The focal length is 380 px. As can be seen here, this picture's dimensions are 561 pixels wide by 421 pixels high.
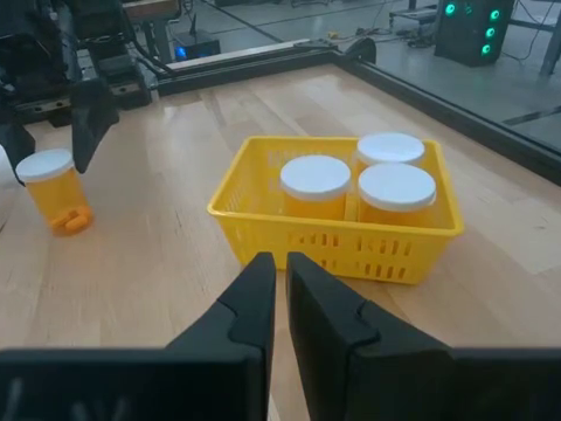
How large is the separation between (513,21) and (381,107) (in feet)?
12.161

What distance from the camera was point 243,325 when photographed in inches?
2.52

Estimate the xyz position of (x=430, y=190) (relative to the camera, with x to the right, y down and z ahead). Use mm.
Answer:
(87, -12, 230)

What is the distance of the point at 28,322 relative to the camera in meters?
0.246

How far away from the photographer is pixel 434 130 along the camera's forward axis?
444mm

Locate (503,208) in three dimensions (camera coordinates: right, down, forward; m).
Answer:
(0.179, -0.001, 0.323)

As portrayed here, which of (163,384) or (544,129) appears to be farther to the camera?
(544,129)

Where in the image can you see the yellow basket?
(272, 204)

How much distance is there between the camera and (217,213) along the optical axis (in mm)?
240

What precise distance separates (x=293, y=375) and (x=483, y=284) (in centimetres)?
14.1

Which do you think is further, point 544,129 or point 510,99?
point 510,99

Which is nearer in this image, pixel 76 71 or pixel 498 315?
pixel 498 315

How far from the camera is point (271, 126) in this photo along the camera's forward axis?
0.479 metres

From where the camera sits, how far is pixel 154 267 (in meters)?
0.285

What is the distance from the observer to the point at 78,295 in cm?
26.4

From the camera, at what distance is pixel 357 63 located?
611mm

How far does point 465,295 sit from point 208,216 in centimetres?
20.5

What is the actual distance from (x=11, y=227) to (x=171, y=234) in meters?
0.162
